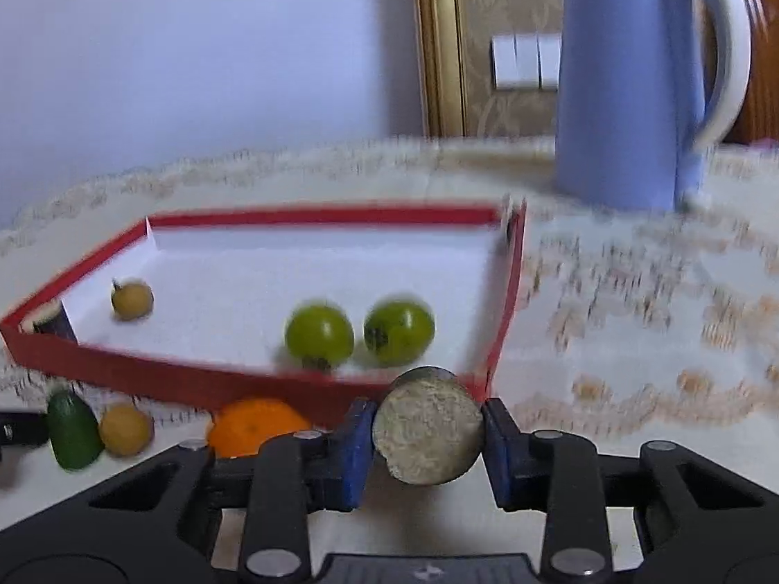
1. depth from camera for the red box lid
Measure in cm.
20.7 cm
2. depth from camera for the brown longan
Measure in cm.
29.4 cm
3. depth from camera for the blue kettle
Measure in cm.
37.4 cm
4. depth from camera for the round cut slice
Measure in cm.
12.3 cm
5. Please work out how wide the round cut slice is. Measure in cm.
2.7 cm
